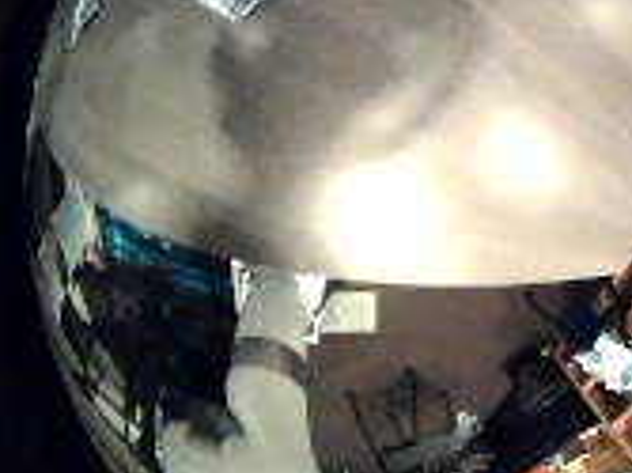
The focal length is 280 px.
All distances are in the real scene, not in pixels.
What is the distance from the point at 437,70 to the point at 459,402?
2.589m

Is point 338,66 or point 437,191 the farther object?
point 437,191

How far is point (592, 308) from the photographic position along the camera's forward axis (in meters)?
1.398

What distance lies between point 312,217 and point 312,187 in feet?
0.107

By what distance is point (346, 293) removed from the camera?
1401 mm

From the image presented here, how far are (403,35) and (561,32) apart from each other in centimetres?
15.7

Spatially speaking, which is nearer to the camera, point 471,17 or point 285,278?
point 471,17

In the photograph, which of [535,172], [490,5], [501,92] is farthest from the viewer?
[535,172]

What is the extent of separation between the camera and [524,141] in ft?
0.738

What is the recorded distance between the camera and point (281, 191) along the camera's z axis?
0.995ft

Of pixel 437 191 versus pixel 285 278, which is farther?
pixel 285 278

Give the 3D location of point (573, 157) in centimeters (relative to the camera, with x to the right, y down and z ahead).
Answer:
(27.1, -8.6, 21.9)

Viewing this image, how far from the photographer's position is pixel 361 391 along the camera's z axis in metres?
1.949

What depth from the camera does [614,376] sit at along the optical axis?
0.731 m

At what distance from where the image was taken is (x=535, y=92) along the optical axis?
0.194 m

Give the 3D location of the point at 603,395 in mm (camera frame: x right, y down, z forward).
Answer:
(1743, 1368, 1268)

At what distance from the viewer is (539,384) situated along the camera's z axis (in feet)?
4.705

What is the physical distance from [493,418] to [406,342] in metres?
1.644

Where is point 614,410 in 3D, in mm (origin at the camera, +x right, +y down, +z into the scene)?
(1728, 1464, 1152)

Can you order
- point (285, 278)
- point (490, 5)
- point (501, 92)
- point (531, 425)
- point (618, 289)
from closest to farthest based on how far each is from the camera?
point (490, 5) < point (501, 92) < point (285, 278) < point (618, 289) < point (531, 425)

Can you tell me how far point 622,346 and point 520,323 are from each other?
2.729ft

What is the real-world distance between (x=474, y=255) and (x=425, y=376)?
181.6cm

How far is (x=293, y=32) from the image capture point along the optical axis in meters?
0.224
